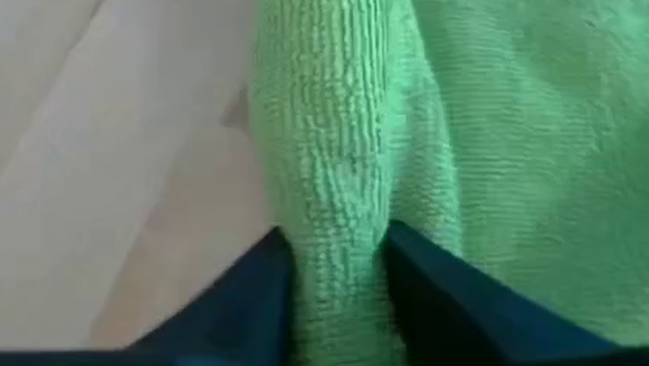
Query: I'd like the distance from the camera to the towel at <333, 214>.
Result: 98 mm.
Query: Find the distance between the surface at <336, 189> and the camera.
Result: 100 mm.
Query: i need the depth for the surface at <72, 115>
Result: 113 mm.
